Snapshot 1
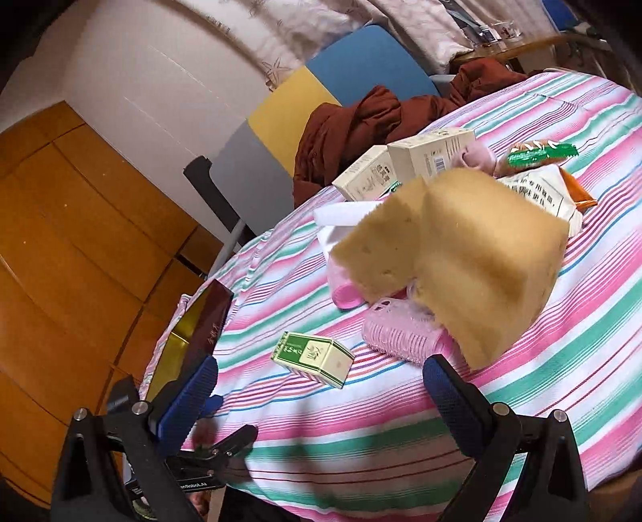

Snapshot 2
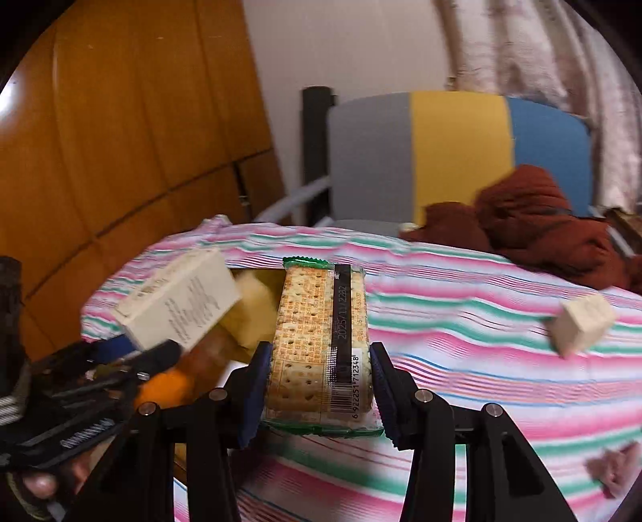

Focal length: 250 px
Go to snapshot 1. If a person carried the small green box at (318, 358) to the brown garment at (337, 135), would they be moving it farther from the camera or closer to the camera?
farther
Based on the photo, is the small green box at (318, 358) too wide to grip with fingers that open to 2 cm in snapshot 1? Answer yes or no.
Yes.
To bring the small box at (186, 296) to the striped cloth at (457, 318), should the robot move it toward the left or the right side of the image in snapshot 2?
right
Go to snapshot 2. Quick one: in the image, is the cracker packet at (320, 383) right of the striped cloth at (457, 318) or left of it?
left
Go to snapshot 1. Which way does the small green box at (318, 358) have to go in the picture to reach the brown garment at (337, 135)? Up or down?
up
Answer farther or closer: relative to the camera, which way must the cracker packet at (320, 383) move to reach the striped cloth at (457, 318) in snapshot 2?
farther
